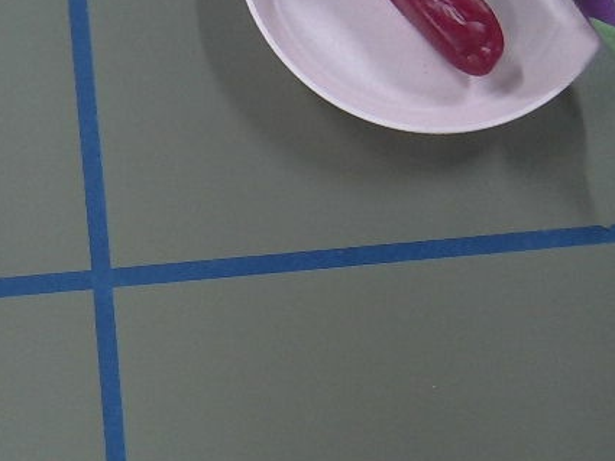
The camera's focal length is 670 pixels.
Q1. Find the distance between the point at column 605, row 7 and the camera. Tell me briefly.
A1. It's about 32.2cm away.

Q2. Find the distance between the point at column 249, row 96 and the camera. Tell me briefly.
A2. It's about 36.0cm away.

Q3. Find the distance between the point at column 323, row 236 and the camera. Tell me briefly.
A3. It's about 35.6cm away.

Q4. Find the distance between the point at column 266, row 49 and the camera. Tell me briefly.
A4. It's about 36.3cm away.

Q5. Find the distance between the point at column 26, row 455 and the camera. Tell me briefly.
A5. It's about 33.1cm away.

